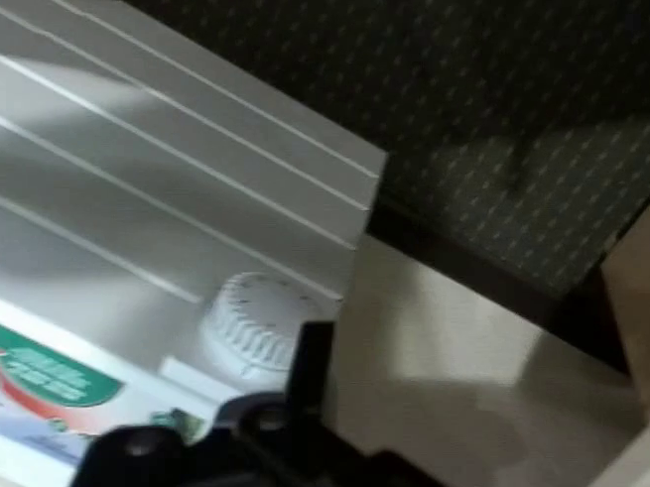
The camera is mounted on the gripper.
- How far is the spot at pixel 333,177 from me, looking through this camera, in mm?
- 664mm, roughly.
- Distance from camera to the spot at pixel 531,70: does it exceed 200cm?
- no
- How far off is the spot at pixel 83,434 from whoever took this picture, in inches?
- Approximately 16.5in.
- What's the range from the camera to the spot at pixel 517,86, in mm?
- Maybe 868mm.
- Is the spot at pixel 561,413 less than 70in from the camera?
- yes
